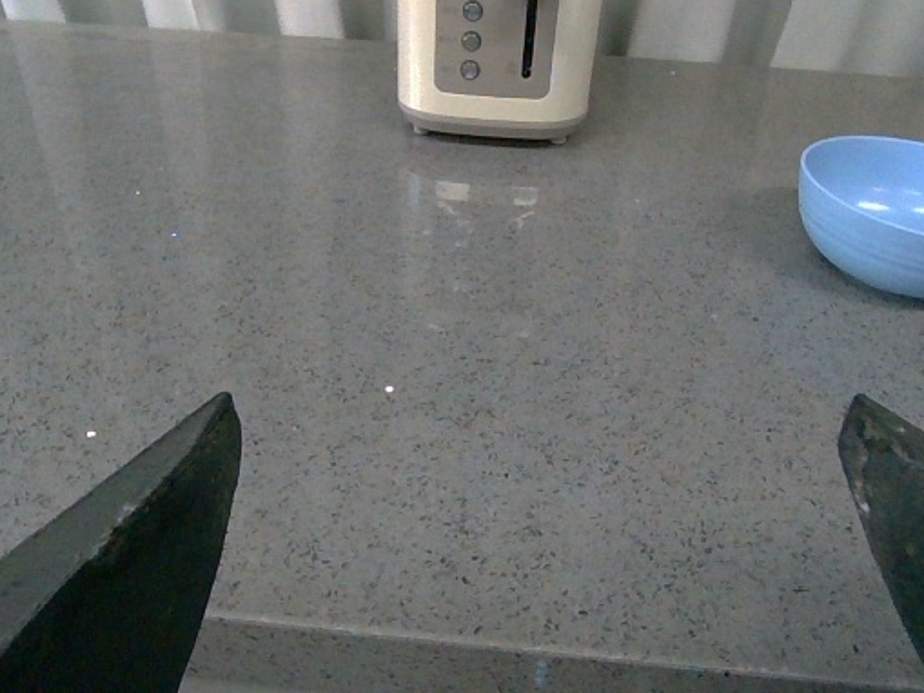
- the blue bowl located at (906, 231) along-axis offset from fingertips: 24.3 centimeters.
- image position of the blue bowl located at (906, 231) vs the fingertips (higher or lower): Higher.
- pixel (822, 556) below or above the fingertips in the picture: Below.
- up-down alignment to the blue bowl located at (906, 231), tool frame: 9.5 centimeters down.
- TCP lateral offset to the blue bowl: 21.3 centimeters right.
